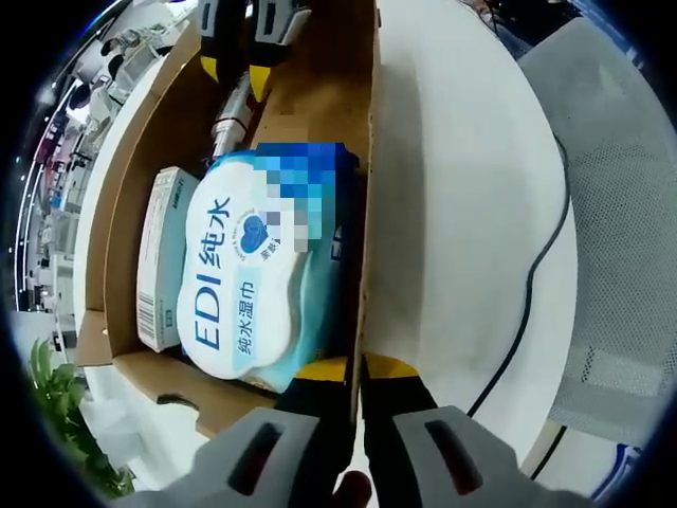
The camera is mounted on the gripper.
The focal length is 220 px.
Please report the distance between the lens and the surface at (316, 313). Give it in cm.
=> In camera coordinates, the surface at (316, 313) has a depth of 9.6 cm.
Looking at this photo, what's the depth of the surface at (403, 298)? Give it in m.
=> From where the picture was taken, the surface at (403, 298) is about 0.136 m away.
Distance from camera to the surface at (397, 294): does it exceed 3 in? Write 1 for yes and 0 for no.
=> 1
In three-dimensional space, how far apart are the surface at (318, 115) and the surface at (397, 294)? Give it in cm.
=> The distance separating the surface at (318, 115) and the surface at (397, 294) is roughly 15.1 cm.
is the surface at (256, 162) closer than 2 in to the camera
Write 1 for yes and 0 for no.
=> 0
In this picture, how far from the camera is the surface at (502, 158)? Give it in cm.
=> The estimated depth of the surface at (502, 158) from the camera is 13.5 cm.
